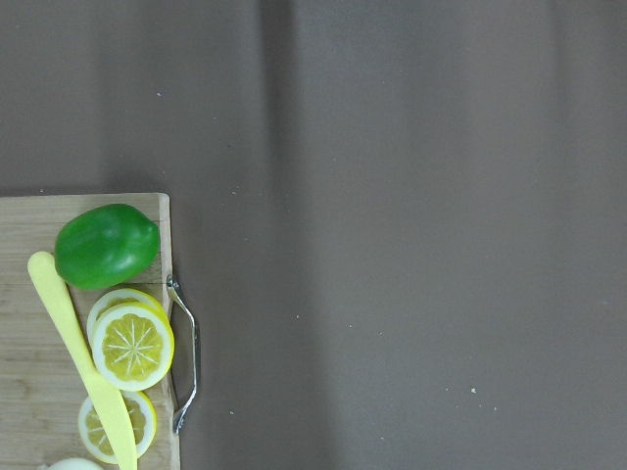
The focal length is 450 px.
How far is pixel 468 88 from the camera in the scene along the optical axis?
316 millimetres

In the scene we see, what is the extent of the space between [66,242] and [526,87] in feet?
1.051

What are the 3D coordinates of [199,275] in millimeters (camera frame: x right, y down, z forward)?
(-86, 31, 337)

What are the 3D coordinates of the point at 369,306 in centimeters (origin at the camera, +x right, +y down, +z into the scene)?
(4.0, 5.3, 32.7)

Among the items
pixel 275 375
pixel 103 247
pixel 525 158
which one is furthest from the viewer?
pixel 275 375

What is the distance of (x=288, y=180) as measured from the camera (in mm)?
329

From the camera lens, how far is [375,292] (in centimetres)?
32.7

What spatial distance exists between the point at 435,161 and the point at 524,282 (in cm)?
10.6

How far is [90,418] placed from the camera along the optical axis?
1.079 feet

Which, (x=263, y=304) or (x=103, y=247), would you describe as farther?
(x=263, y=304)

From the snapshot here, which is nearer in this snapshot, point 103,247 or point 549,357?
point 103,247

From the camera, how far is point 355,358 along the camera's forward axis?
0.330 m

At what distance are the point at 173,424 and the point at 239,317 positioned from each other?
9.2 centimetres

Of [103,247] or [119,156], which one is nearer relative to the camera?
[103,247]

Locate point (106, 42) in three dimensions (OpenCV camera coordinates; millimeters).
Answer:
(-155, -143, 337)

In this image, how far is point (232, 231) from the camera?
1.096 ft

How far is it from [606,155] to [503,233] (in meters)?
0.087

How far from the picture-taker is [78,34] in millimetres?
339

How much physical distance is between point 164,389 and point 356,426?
14.3 centimetres

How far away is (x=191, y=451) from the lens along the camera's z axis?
343mm

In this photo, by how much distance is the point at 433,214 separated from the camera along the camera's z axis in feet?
1.053

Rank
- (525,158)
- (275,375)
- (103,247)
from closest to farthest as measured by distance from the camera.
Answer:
(103,247), (525,158), (275,375)

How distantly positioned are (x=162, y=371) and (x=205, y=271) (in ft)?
0.246
